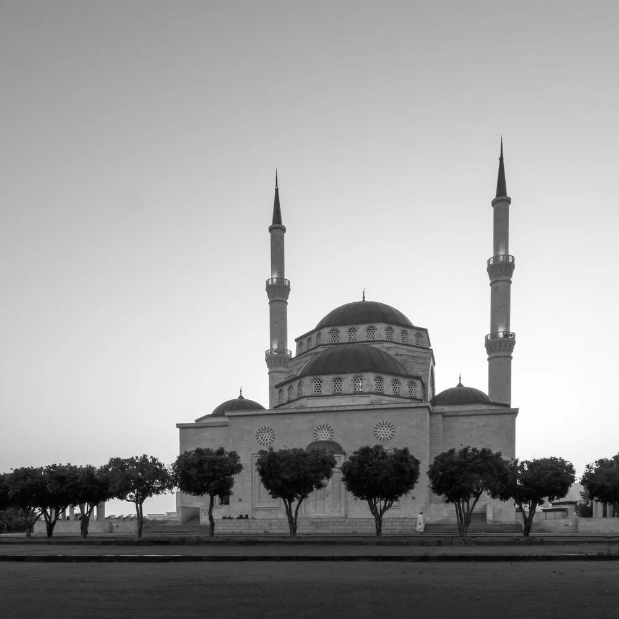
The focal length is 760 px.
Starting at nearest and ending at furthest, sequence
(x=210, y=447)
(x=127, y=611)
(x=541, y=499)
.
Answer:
(x=127, y=611), (x=541, y=499), (x=210, y=447)

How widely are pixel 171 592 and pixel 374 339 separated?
43312 millimetres

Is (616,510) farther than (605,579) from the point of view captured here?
Yes

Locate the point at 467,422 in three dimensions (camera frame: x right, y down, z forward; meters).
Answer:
(10.19, 7.31, 49.06)

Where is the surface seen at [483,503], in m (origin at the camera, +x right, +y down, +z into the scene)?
(10.76, 11.98, 46.81)

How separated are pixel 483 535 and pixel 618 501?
8.62 meters

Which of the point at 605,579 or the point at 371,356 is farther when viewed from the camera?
the point at 371,356

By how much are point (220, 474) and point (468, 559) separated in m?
17.6

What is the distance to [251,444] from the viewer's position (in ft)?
162

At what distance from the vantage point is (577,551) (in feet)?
71.7

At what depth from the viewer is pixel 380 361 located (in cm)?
4953

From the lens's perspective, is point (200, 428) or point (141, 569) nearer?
point (141, 569)

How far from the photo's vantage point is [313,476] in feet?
115

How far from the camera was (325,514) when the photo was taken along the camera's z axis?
45.6 m

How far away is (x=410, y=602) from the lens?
1074 cm

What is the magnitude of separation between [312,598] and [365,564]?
680 centimetres

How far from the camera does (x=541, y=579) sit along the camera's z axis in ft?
44.1

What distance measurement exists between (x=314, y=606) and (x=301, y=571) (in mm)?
5324

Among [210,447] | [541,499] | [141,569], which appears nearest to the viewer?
[141,569]

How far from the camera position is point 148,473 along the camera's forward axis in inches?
1347

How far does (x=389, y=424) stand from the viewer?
47094 millimetres

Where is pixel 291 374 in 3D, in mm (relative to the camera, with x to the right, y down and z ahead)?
(-1346, 4981, 57844)

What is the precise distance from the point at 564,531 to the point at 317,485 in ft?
55.4
